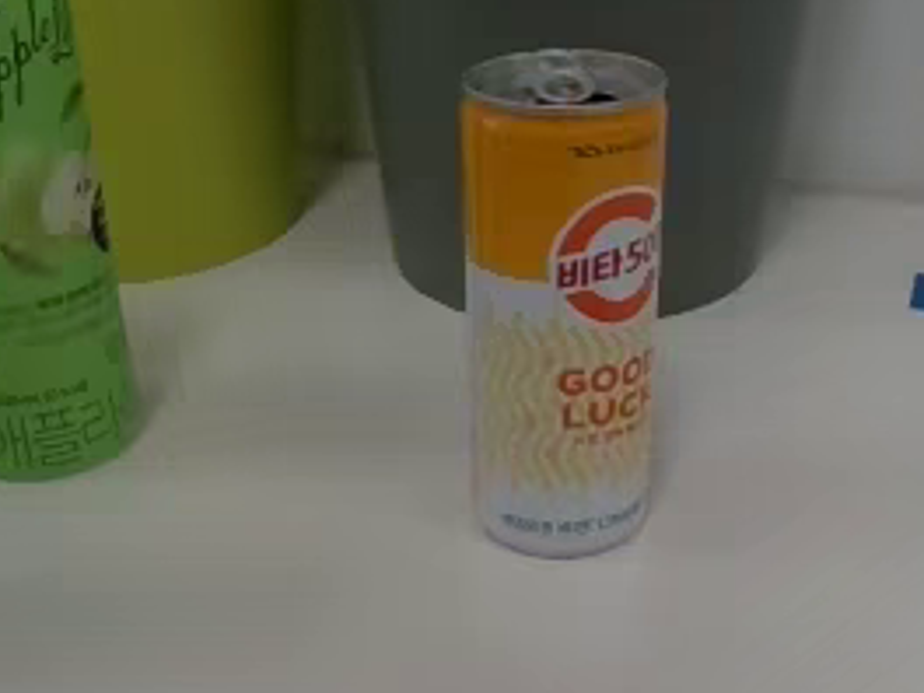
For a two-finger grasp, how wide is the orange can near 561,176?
About 5 centimeters, judging by the image.

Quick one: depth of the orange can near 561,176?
Depth: 34 centimeters.

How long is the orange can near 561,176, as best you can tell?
Best guess, 14 centimeters.

